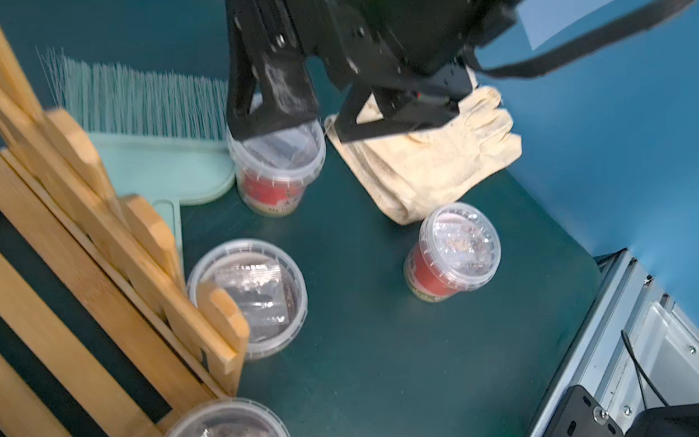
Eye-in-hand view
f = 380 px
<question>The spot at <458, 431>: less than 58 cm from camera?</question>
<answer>Yes</answer>
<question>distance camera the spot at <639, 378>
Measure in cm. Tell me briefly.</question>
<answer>Somewhere near 34.7 cm.</answer>
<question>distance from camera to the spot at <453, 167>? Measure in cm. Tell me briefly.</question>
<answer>About 39.5 cm.</answer>
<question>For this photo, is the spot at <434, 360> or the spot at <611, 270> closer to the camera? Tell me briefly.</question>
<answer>The spot at <434, 360>, I think.</answer>
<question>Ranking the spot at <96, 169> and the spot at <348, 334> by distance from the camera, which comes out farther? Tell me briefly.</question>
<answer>Farther: the spot at <348, 334></answer>
